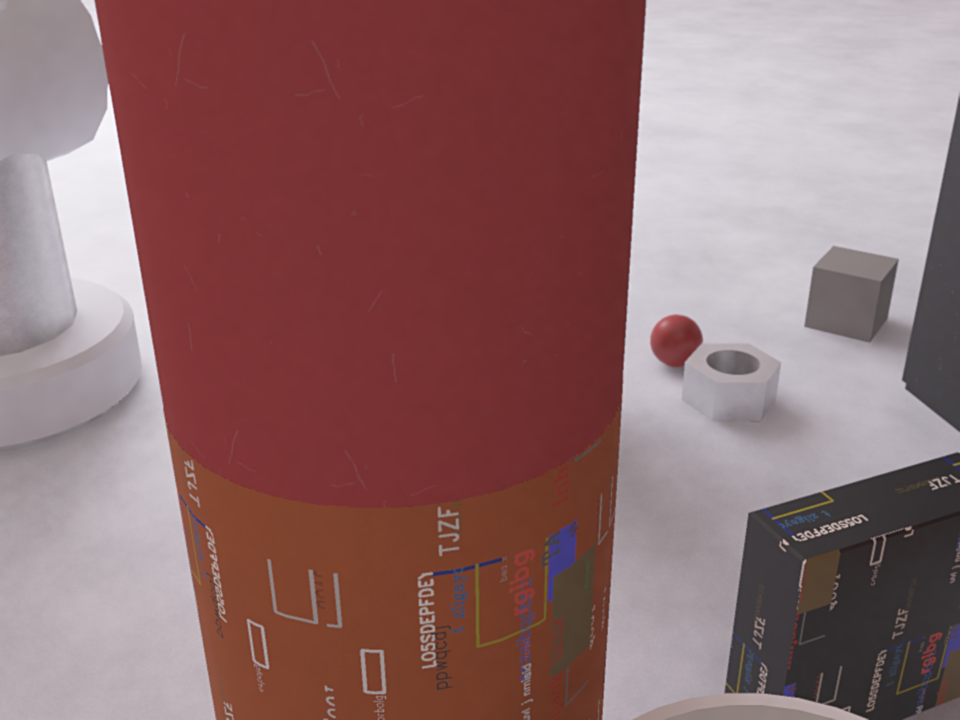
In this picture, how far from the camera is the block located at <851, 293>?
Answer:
I'd estimate 55.3cm.
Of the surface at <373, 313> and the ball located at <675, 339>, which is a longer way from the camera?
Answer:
Looks like the ball located at <675, 339>.
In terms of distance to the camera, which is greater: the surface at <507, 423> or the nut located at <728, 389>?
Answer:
Farther: the nut located at <728, 389>
